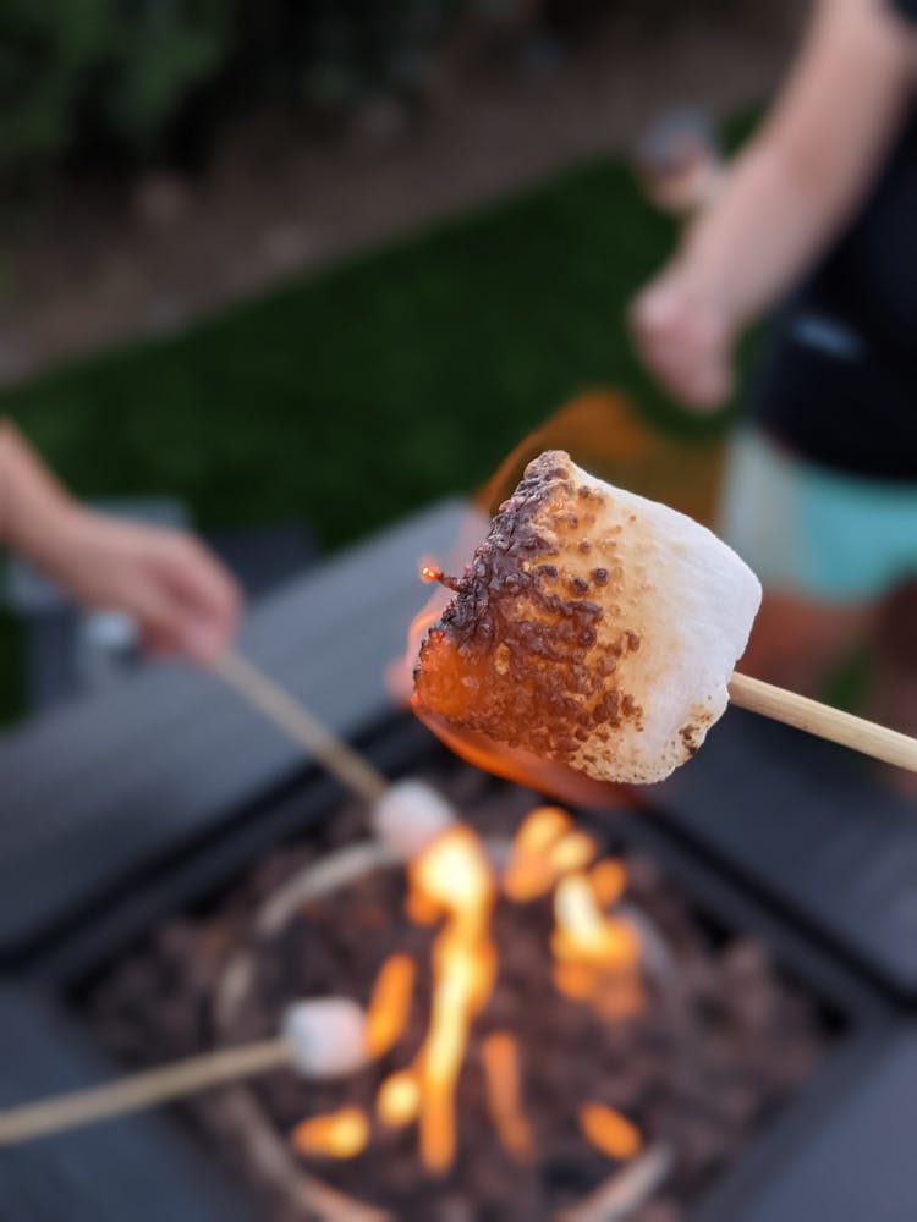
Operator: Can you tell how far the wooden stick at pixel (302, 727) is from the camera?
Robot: 34.5 in
